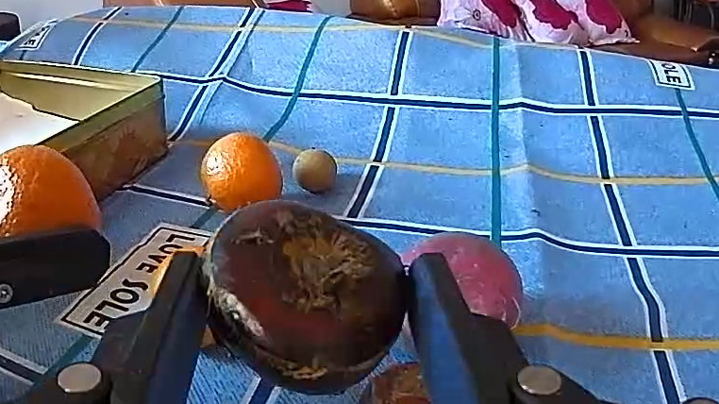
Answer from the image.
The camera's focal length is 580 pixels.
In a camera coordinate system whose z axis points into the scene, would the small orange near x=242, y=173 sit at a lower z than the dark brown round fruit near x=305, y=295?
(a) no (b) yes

a

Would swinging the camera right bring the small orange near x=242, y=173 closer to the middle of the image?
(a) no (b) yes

a

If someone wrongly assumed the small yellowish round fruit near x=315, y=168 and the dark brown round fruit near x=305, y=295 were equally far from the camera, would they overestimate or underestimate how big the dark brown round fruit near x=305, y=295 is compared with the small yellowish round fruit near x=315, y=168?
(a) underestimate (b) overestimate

b

